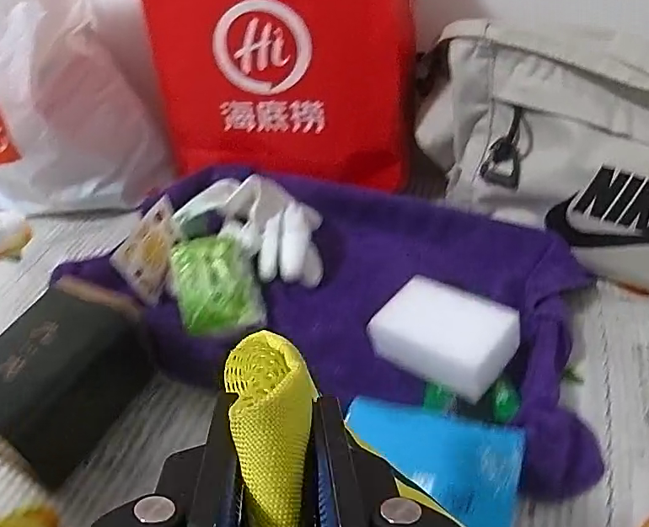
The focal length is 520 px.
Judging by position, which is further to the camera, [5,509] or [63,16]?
[63,16]

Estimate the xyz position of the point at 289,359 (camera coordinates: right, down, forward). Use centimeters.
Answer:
(-0.7, 2.1, 11.1)

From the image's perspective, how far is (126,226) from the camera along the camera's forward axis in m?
0.49

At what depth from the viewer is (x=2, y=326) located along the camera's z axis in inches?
14.93

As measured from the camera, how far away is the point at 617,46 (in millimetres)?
348

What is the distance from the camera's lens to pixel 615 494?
24.5 centimetres

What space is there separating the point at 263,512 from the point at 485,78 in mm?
372

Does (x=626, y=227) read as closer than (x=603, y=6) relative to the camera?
Yes

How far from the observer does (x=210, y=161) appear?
1.644 feet

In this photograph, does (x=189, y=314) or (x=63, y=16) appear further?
(x=63, y=16)

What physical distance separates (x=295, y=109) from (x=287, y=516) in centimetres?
39.4

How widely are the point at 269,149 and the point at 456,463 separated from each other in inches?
13.49

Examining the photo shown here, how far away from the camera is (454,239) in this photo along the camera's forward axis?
16.32 inches

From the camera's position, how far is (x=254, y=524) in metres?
0.09

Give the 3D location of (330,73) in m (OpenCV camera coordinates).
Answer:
(0.007, -0.158, 0.413)

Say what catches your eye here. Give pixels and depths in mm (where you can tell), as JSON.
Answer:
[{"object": "red paper bag", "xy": [280, 41], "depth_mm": 405}, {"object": "green packet", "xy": [220, 285], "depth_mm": 346}, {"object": "white plastic shopping bag", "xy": [31, 66], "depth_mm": 381}, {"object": "white sponge block", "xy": [444, 333], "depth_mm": 294}, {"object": "yellow mesh pouch", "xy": [270, 428]}, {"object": "beige waist bag", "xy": [619, 176], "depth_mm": 341}]

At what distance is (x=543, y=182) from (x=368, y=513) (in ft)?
1.13

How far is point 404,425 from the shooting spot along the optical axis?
0.760 ft
